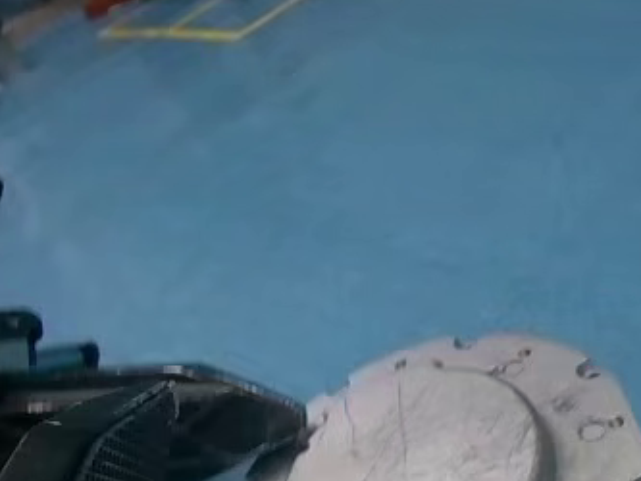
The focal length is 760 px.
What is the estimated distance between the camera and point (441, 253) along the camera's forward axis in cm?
28.4

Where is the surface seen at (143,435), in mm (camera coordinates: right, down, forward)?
(-20, 23, 86)

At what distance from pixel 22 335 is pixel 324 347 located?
0.343 feet

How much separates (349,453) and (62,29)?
2.985ft

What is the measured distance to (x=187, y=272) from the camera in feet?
1.117

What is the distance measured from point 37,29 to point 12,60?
0.501ft

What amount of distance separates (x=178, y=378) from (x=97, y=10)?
0.882 m

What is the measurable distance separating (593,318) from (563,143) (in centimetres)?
11.1

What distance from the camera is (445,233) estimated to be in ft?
0.964

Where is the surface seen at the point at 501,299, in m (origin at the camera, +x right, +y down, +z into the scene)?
(0.060, 0.020, 0.251)

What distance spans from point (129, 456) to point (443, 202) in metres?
0.244

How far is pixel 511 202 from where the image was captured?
0.296 metres

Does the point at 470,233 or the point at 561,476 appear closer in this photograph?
the point at 561,476

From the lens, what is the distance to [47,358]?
205mm

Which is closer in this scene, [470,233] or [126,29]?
[470,233]

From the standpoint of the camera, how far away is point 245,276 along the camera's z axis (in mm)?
321

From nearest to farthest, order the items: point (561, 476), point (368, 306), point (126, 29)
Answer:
point (561, 476), point (368, 306), point (126, 29)

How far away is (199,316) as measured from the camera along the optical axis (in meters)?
0.307

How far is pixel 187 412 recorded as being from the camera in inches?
6.38

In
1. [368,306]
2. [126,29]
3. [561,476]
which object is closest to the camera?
[561,476]

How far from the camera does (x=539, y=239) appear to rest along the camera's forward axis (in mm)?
271

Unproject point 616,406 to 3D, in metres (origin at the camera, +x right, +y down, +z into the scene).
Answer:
(0.057, 0.032, 0.141)
